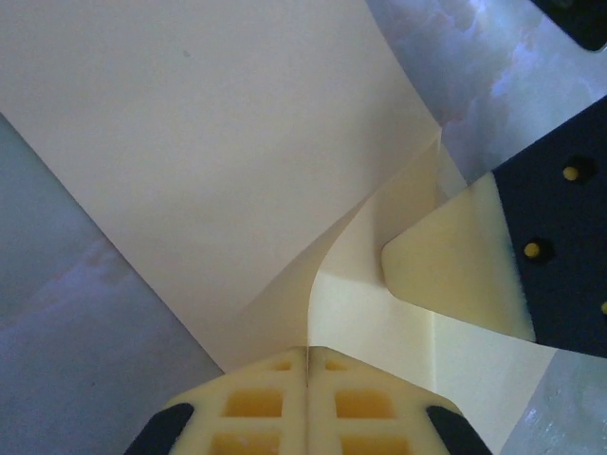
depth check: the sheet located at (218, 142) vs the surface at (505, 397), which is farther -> The surface at (505, 397)
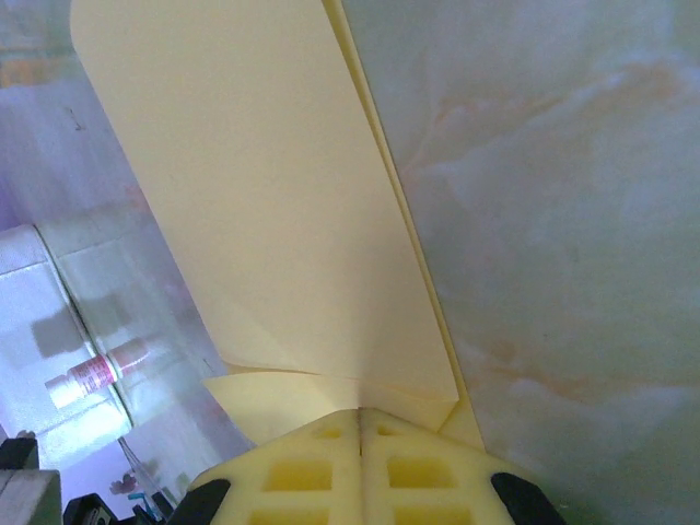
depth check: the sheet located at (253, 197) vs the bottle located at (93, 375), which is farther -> The bottle
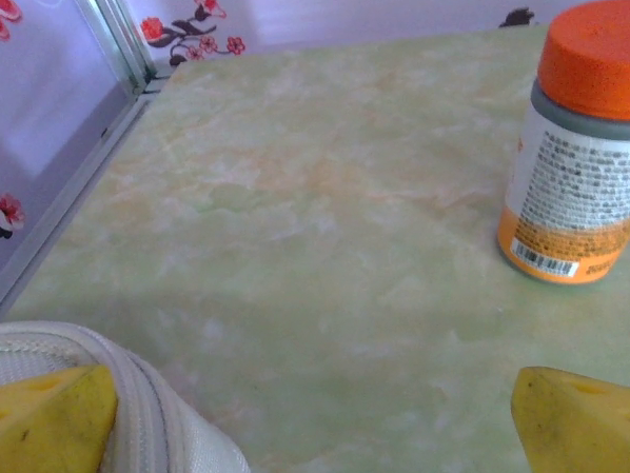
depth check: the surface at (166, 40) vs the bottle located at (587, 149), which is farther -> The surface at (166, 40)
